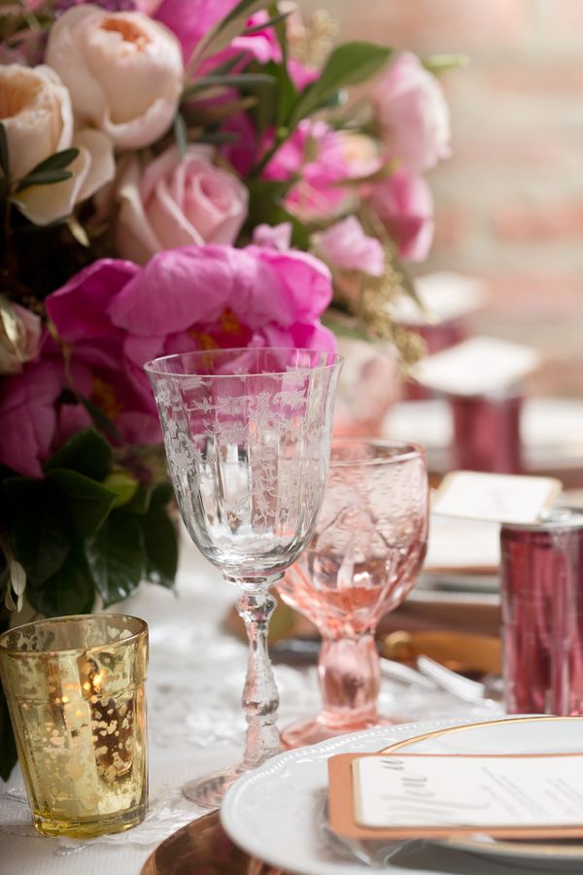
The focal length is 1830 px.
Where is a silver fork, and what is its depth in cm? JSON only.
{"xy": [456, 682], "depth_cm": 92.2}
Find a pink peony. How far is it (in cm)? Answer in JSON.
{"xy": [181, 317], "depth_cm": 84.7}
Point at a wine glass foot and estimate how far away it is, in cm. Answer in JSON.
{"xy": [331, 729], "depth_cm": 85.3}
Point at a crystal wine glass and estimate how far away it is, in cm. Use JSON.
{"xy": [246, 492], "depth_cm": 75.5}
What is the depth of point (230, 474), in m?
0.755
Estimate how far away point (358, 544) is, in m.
0.840
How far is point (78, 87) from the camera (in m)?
0.895
